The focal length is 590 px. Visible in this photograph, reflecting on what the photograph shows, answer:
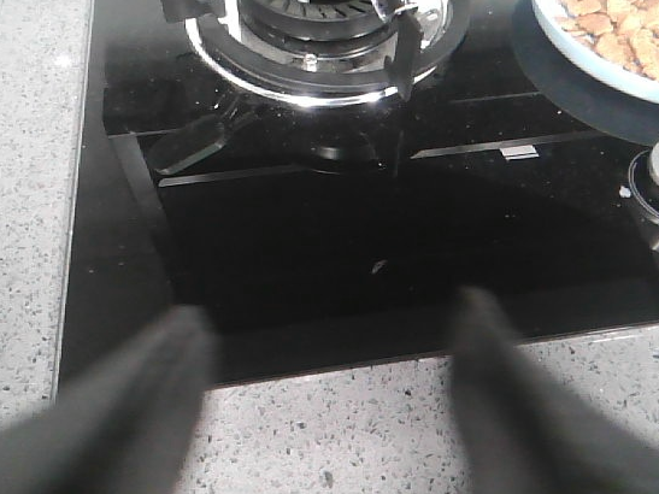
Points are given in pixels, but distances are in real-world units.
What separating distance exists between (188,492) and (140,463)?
0.147 metres

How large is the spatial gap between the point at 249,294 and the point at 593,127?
21.7cm

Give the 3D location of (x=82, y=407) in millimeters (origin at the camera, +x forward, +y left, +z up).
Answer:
(88, 36, -23)

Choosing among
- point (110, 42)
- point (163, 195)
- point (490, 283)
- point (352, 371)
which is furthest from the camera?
point (110, 42)

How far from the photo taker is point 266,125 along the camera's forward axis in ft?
1.095

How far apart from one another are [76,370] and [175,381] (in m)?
0.166

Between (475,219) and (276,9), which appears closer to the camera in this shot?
(475,219)

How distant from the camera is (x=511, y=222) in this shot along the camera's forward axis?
0.990 feet

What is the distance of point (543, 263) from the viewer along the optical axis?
29.0cm

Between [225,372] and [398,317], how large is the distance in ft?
0.266

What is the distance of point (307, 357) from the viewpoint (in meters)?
0.265

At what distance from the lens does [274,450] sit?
0.246 meters

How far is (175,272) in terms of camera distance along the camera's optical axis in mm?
285

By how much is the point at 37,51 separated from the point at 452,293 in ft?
0.953

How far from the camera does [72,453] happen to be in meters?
0.084

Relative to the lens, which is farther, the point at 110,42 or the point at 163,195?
the point at 110,42

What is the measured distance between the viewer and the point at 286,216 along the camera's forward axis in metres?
0.303

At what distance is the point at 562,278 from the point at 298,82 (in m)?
0.176

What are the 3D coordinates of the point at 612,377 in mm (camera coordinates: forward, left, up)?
(263, -125, -57)

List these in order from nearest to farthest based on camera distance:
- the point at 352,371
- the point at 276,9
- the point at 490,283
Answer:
the point at 352,371, the point at 490,283, the point at 276,9

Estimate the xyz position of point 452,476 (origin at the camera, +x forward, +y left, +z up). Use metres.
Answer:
(0.242, -0.049, -0.092)

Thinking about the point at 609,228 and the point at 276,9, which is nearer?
the point at 609,228

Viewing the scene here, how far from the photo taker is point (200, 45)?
0.357m
